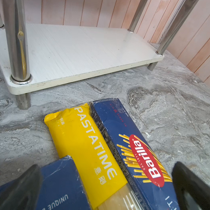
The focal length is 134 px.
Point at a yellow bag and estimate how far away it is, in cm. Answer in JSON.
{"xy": [88, 142], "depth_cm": 21.8}
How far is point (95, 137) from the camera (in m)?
0.23
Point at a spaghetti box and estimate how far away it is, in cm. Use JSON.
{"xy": [136, 152], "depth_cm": 22.5}
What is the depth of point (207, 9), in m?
0.67
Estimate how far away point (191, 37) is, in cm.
74.1
